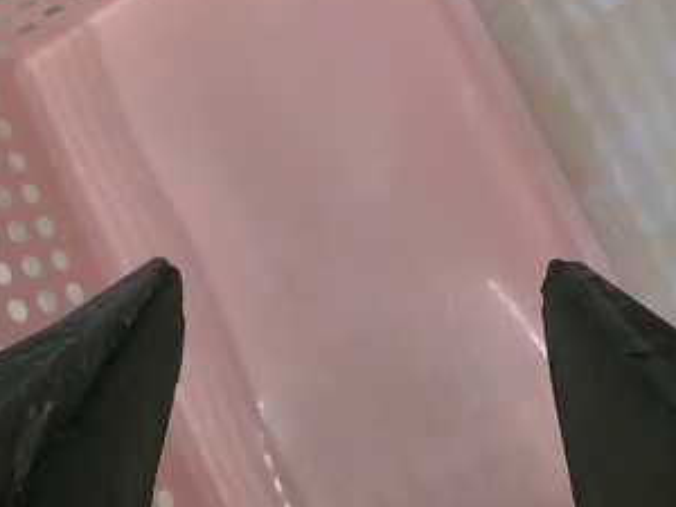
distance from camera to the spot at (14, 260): 13.9 in
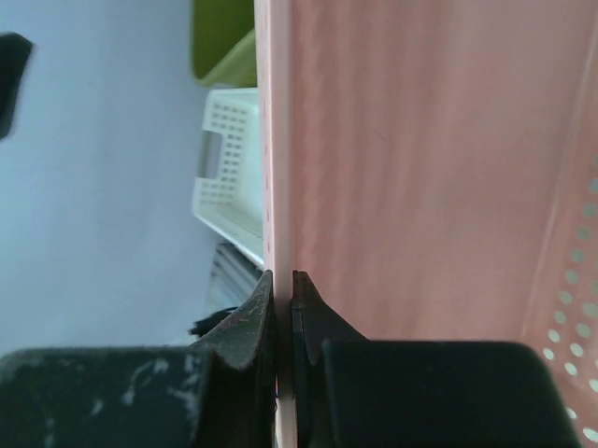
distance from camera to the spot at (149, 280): 30.2 in
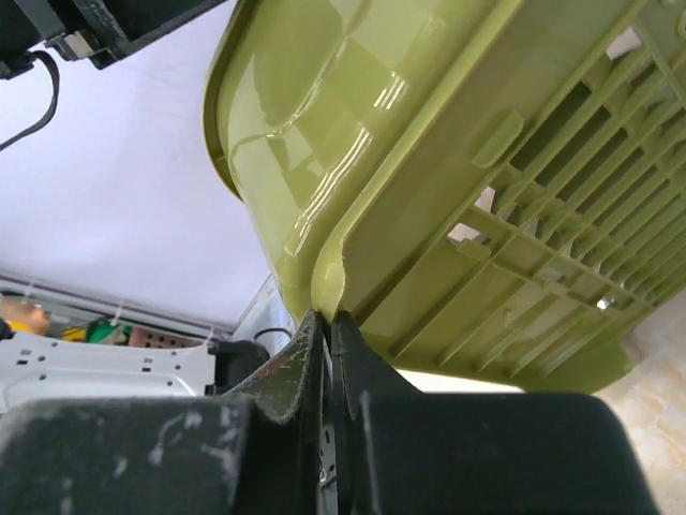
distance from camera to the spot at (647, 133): 6.4 in
